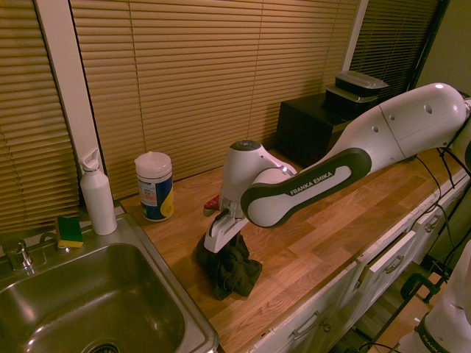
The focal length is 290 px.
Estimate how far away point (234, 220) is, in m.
0.719
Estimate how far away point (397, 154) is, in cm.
51.2
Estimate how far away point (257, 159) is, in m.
0.642
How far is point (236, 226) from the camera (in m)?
0.750
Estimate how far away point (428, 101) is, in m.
0.471
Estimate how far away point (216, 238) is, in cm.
68.0
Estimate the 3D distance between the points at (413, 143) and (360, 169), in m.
0.095
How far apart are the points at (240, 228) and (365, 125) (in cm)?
40.6
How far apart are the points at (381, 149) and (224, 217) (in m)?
0.367
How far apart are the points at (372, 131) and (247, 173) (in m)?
0.262
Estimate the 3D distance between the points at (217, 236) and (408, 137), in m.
0.432
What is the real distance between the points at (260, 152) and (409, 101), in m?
0.289
